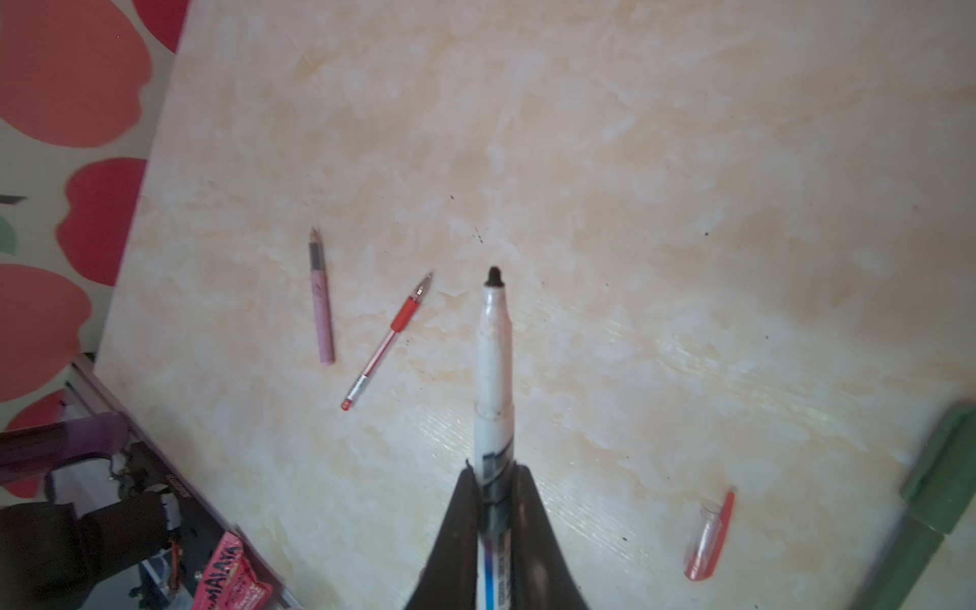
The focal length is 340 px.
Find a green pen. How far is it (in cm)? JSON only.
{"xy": [896, 573], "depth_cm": 16.1}
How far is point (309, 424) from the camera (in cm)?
32.1
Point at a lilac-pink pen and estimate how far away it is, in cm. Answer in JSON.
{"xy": [320, 286], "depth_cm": 31.7}
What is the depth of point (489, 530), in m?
0.082
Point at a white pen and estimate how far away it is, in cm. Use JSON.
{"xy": [493, 405], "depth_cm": 7.7}
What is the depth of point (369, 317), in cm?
30.2
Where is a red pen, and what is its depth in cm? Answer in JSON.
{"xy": [398, 325], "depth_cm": 28.0}
